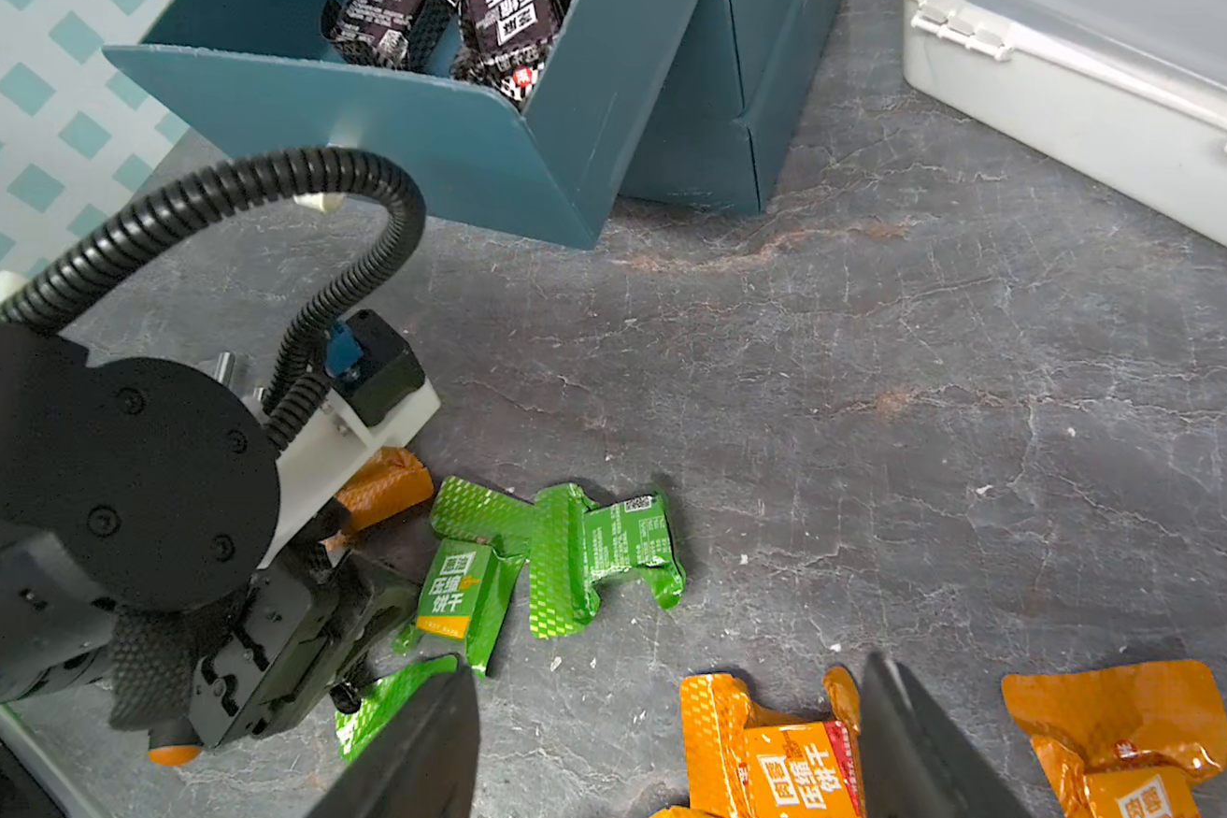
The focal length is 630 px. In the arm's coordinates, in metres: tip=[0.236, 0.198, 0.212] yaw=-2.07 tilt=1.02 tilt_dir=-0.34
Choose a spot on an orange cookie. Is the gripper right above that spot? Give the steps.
Orange cookie: at (784, 774)
Where the gripper would land: (776, 749)
Gap right in the image ≈ 0.003 m
Gap up in the image ≈ -0.008 m
Image right, in the arm's axes = (cos(yaw), sin(yaw)) = (cos(-2.07), sin(-2.07)) = (-0.479, -0.878)
Image up, in the arm's axes = (-sin(yaw), cos(yaw)) = (0.878, -0.479)
Move = gap right · image right + gap up · image up = 0.003 · (-0.479, -0.878) + (-0.008) · (0.878, -0.479) = (-0.008, 0.001) m
Target = tip + move = (0.236, 0.198) + (-0.008, 0.001) = (0.228, 0.199) m
Length of the move = √((-0.008)² + 0.001²) = 0.008 m
Lined up (within 0.02 m)? 0.008 < 0.02, so yes
